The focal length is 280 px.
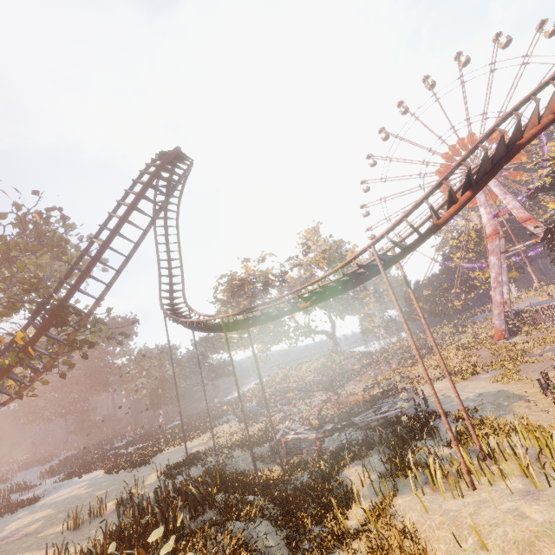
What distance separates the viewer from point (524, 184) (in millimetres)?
65250

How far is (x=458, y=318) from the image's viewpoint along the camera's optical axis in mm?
79312

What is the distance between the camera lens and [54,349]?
18.0m

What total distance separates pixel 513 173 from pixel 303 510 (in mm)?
56303

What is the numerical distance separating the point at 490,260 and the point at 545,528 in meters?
46.0

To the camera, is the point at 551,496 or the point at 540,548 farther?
the point at 551,496

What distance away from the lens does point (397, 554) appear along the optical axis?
8.03 m

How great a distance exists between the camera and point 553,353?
27.3 m

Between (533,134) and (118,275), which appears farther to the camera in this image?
(118,275)

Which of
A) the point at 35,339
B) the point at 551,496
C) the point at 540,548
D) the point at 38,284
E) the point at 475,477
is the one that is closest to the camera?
the point at 540,548

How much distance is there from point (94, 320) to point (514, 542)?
19.9 metres

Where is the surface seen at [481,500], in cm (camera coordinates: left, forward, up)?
(-624, 848, -683)

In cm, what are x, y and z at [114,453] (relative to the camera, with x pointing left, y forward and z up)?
(2153, 3675, -2326)

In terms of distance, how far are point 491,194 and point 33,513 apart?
67.6 meters

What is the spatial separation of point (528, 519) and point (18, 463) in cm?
8691

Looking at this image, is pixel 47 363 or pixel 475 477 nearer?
pixel 475 477

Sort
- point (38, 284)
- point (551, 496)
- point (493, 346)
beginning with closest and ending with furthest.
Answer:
point (551, 496) < point (38, 284) < point (493, 346)

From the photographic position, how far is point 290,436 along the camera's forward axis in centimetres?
2023

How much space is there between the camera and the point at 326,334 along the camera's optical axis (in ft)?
198

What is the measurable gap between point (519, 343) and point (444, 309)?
32.2 meters

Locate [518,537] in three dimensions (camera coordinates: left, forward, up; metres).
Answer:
(-5.91, 6.82, -6.38)

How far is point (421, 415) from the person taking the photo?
17609 millimetres

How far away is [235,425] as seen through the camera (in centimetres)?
3256
